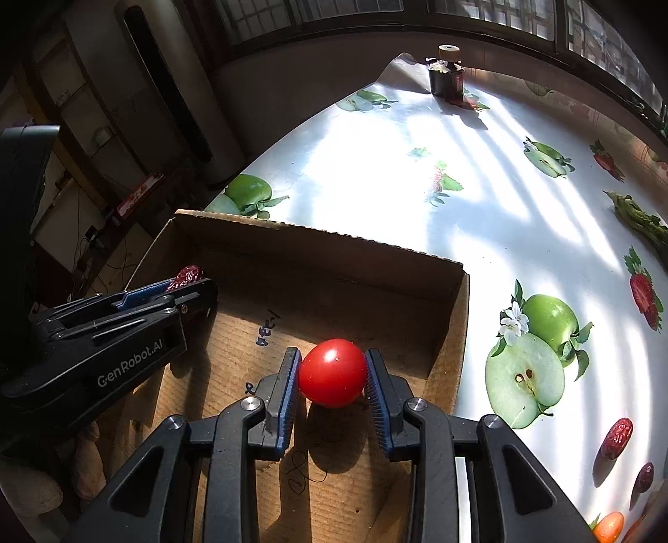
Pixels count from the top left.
Pushing the red tomato at (x=332, y=372) to the cardboard box at (x=318, y=285) moves it, in depth from the camera, farther
The answer for where the red tomato at (x=332, y=372) is vertically in the image relative to the cardboard box at (x=318, y=285) is down.
